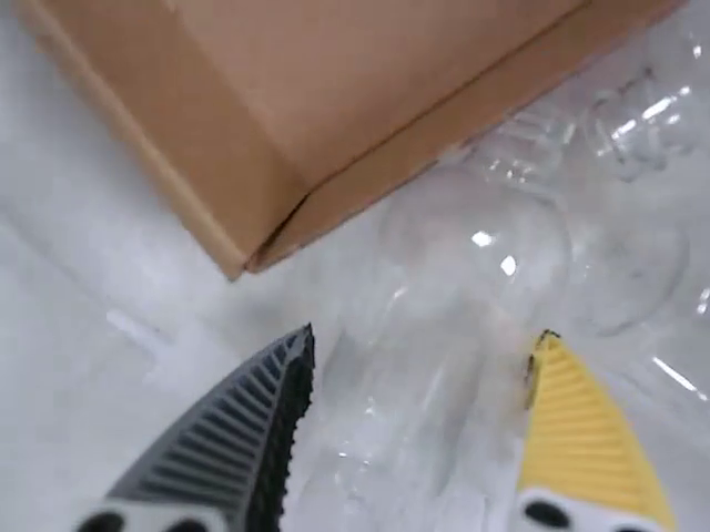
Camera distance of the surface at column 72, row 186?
Somewhere near 13.4 centimetres.

